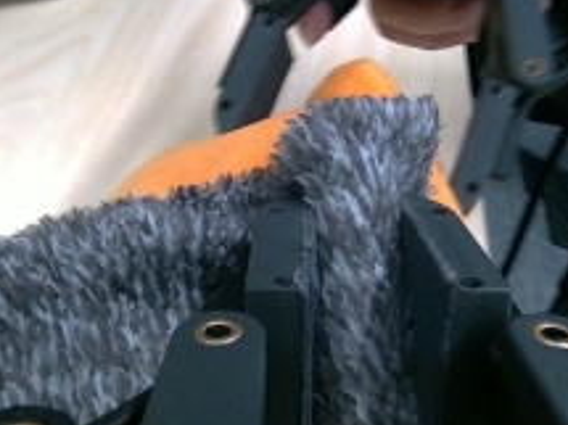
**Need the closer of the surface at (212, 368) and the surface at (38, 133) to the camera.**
The surface at (212, 368) is the nearer one.

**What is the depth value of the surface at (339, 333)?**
Roughly 8.9 centimetres.

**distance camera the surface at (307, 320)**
Its depth is about 8.0 centimetres.

